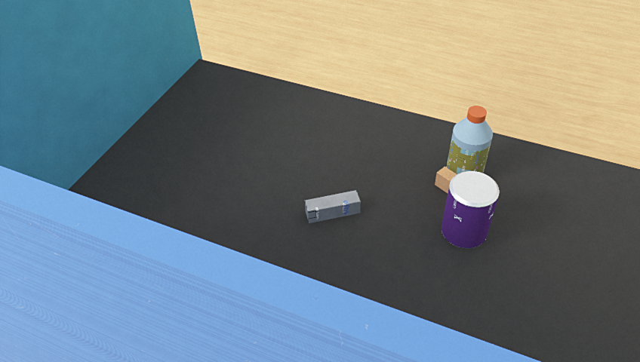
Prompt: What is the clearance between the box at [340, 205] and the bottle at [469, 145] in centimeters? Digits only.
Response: 18

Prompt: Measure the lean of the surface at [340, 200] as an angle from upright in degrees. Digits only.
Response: 90

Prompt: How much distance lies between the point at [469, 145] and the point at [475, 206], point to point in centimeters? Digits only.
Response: 14

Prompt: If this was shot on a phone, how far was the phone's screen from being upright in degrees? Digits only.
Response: 47

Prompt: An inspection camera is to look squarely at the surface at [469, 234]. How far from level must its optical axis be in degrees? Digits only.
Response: 0

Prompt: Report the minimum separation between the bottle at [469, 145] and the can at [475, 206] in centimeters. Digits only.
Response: 7

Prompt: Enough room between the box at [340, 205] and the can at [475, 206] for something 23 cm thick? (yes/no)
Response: No.

